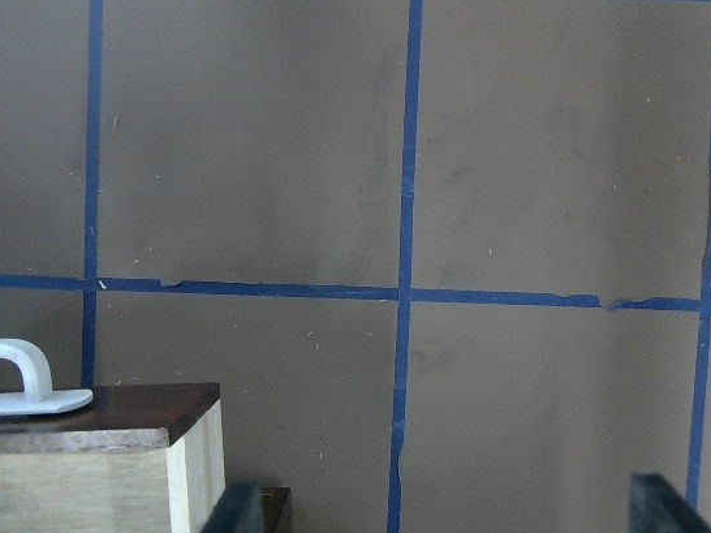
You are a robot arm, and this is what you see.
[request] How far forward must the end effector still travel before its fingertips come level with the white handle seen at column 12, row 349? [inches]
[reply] 7.4 inches
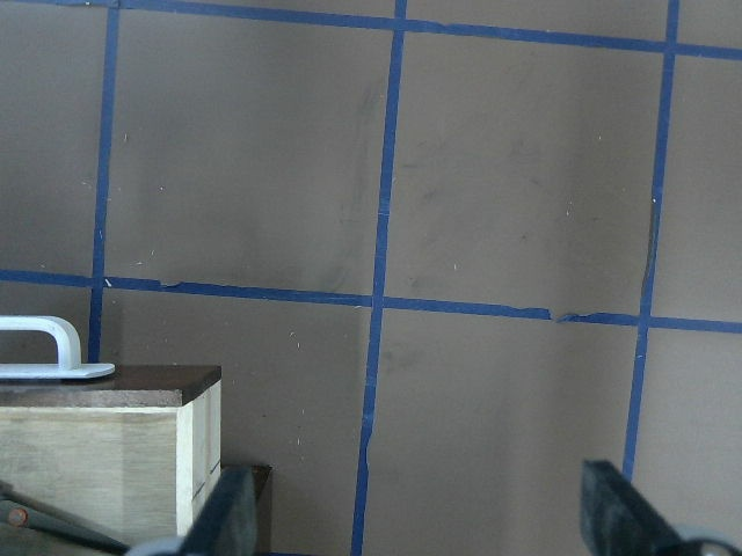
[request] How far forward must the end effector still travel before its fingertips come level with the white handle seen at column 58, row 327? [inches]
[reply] 7.5 inches
